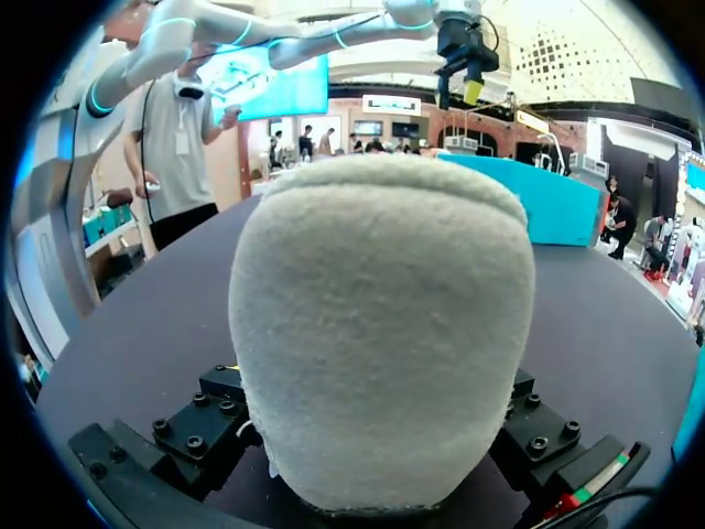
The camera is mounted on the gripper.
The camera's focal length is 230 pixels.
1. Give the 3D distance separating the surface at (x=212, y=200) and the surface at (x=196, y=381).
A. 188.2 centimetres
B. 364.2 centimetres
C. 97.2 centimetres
C.
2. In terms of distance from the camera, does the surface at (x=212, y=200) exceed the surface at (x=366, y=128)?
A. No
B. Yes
A.
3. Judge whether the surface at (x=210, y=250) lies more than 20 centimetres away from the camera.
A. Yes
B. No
A.
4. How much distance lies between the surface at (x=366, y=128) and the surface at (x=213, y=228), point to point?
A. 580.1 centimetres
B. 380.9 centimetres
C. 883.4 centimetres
A.
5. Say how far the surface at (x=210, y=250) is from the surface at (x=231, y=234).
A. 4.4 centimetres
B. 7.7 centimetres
B.
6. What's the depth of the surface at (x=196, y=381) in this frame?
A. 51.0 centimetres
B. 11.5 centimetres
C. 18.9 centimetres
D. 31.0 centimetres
B.
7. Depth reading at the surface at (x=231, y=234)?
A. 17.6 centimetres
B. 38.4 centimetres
B.
